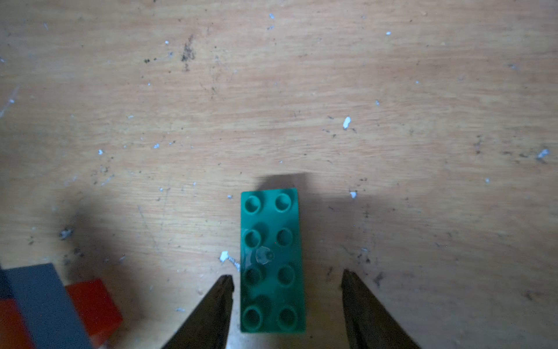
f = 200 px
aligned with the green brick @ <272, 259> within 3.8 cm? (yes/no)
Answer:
Yes
